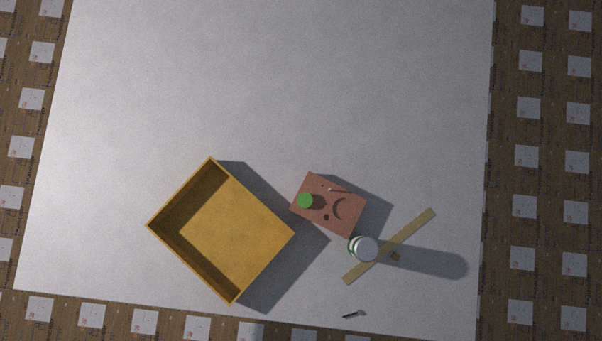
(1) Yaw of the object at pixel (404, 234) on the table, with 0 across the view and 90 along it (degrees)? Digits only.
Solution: 38
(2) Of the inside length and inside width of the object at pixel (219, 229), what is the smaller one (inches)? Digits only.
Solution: 8
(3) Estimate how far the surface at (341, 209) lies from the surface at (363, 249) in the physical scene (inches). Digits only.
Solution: 5
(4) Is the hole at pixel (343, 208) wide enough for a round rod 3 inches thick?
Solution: No.
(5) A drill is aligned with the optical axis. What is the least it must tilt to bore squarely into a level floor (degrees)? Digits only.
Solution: 8
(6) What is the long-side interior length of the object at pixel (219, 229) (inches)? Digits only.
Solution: 10
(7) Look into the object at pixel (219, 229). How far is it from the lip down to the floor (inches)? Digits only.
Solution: 2
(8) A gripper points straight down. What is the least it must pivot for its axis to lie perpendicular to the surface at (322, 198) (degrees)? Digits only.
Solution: 1
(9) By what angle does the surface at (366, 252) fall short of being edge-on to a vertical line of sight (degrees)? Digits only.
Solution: 90
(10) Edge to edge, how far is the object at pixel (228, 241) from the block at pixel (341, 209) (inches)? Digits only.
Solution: 1
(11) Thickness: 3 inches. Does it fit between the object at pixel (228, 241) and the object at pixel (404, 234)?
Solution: Yes.
